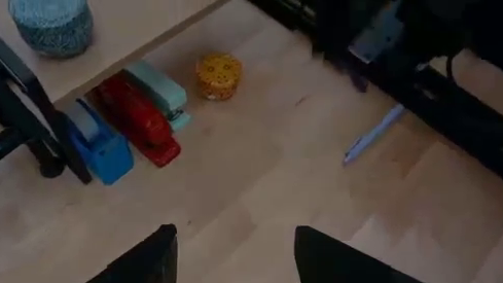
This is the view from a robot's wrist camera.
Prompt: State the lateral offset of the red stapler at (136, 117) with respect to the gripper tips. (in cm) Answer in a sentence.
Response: The left-right offset of the red stapler at (136, 117) with respect to the end effector is 9.1cm left.

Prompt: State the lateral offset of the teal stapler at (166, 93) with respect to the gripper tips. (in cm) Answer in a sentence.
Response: The left-right offset of the teal stapler at (166, 93) with respect to the end effector is 5.8cm left.

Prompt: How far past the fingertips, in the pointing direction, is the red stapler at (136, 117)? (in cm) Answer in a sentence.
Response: Projected onto the approach axis, the distance from the fingertips to the red stapler at (136, 117) comes to 29.6cm.

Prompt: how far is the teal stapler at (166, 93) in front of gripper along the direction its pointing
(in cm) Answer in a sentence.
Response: The remaining forward travel before the fingers are even with the teal stapler at (166, 93) is 32.9cm.

